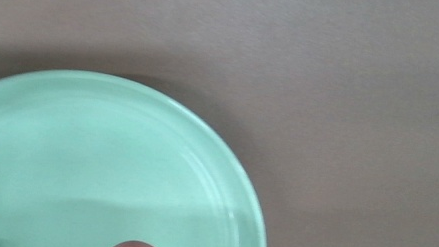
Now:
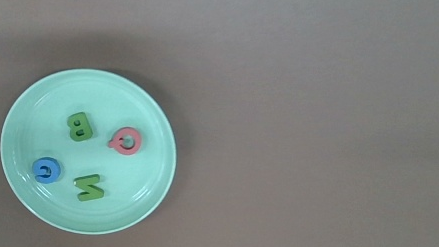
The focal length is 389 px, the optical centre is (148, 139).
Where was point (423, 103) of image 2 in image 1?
out of view
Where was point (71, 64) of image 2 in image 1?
[44, 63]
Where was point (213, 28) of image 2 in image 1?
out of view
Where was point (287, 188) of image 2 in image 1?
out of view
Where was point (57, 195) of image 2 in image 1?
out of view
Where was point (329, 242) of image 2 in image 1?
out of view
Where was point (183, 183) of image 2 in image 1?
out of view
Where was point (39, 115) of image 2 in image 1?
out of view
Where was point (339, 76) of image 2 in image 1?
out of view
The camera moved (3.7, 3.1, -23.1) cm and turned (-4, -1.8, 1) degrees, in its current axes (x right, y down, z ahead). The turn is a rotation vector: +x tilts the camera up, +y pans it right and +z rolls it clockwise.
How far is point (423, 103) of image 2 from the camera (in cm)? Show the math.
Match in image 1: out of view, so can't triangulate
Depth ~ 42.8 cm
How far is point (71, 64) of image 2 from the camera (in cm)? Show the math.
Match in image 1: (44, 63)
Lens distortion: small
With the camera's turn undone = (44, 63) rotated by (4, 1.8, -1) degrees = (54, 37)
Disparity in y = 37 - 64 = -27 px
Pixels from centre = 37 - 139 = -102 px
Depth = (focal length * move down - pixels from centre * move ahead) / disparity = (389 * 3.1 - (-102) * (-23.1)) / (-27) = (1205.9 - 2356.2) / (-27) = -1150.3 / (-27) = 42.6 cm
